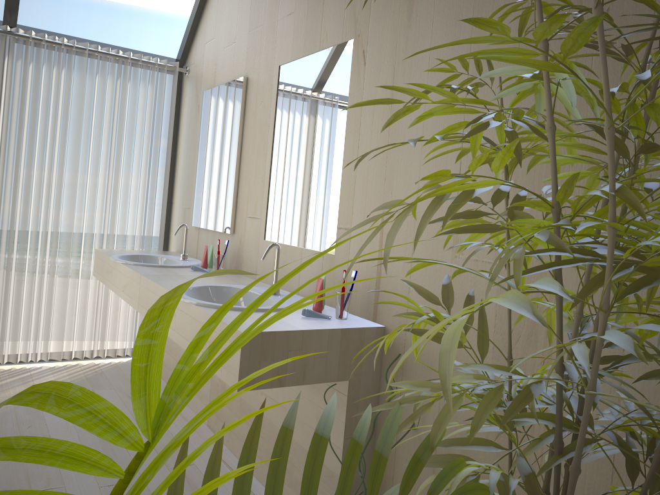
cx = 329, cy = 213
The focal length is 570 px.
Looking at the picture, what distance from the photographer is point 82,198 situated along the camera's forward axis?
373 cm

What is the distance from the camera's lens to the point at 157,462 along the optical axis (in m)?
0.31

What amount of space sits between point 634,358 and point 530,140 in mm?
409

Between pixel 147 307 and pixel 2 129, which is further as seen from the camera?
pixel 2 129

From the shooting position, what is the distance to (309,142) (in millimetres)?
2510

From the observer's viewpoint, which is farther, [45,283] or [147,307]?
[45,283]

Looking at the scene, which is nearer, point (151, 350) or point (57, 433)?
point (151, 350)

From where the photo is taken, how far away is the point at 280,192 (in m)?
2.71

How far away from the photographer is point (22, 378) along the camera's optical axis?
3403 mm

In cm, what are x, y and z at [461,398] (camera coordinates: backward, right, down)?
(-62, 14, 20)

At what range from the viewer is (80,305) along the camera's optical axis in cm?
380

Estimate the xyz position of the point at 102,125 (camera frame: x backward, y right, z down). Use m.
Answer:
(-3.77, -1.50, -0.58)

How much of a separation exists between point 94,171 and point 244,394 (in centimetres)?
202

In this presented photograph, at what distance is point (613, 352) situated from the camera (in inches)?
50.0

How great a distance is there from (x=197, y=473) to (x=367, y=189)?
4.62 feet

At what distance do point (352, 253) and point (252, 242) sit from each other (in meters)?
0.91

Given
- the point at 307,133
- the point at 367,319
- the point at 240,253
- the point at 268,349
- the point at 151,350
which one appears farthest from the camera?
the point at 240,253

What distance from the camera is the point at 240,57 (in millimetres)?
3246

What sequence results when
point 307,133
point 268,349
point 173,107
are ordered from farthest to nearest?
point 173,107 → point 307,133 → point 268,349

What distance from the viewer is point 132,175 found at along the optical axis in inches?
155

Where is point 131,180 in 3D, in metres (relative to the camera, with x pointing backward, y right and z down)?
(-3.94, -1.37, -0.22)

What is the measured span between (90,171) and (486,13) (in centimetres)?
297

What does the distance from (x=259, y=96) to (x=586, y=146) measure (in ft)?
7.52
